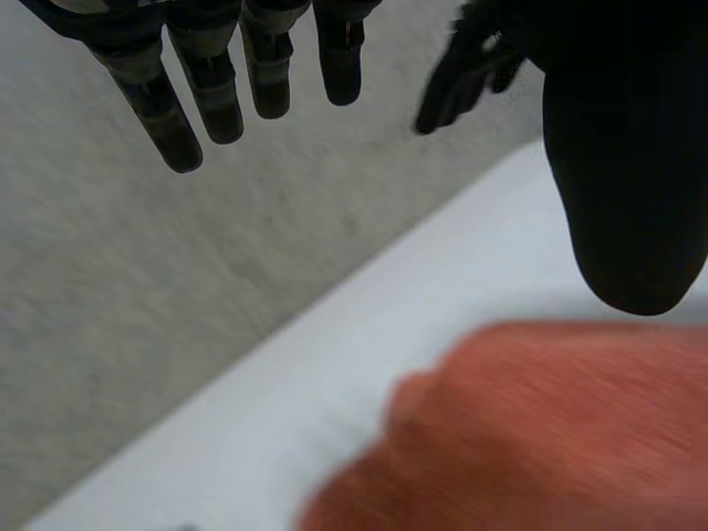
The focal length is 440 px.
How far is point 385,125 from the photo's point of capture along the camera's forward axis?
74.0 cm

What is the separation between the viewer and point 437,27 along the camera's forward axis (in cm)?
78.5

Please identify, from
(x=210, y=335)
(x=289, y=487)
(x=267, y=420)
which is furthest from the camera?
(x=210, y=335)

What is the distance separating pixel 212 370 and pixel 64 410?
0.182m

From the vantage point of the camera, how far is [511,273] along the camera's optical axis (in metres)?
0.423

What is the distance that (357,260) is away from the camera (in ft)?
2.370

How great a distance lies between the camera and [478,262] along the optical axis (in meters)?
0.488

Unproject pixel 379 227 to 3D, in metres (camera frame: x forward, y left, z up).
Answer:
(0.740, -0.042, 0.071)

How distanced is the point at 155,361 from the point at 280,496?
347mm

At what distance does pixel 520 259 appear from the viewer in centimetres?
44.0

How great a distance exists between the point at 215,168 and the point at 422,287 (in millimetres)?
336

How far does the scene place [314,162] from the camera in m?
0.682

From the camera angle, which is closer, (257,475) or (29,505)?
(257,475)

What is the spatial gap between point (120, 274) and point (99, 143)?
169 millimetres

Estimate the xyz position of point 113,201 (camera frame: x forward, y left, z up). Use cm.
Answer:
(55.5, 31.1, 8.7)

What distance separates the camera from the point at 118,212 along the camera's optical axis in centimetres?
55.8

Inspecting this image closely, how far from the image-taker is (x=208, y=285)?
2.009ft

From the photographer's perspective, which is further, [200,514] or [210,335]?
[210,335]

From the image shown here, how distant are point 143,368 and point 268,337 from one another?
17.3cm

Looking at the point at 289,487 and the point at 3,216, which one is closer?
the point at 289,487

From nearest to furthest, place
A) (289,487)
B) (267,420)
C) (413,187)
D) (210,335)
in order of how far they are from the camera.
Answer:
1. (289,487)
2. (267,420)
3. (210,335)
4. (413,187)

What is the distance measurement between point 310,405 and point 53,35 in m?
0.536

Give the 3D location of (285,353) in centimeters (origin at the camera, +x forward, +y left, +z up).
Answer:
(56.2, 8.9, -10.9)
